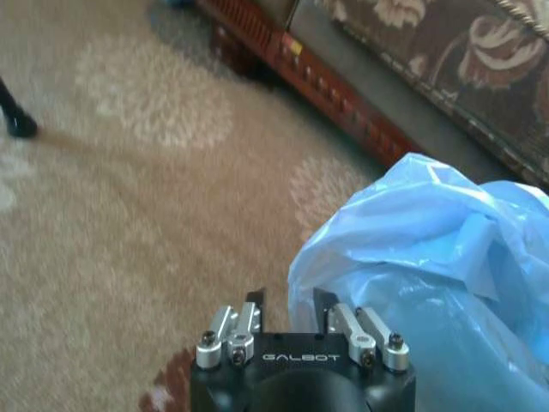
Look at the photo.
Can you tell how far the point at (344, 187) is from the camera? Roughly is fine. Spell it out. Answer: Seventy-eight centimetres
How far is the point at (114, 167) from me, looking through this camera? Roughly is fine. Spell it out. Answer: Forty-four centimetres
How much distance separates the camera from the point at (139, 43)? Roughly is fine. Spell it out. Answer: Sixty-nine centimetres
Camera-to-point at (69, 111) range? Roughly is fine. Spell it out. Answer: Forty-six centimetres
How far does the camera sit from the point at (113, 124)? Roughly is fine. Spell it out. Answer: Forty-nine centimetres
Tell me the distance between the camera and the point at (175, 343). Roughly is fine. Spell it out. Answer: Thirty-four centimetres
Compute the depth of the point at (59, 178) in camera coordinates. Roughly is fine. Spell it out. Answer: Thirty-eight centimetres
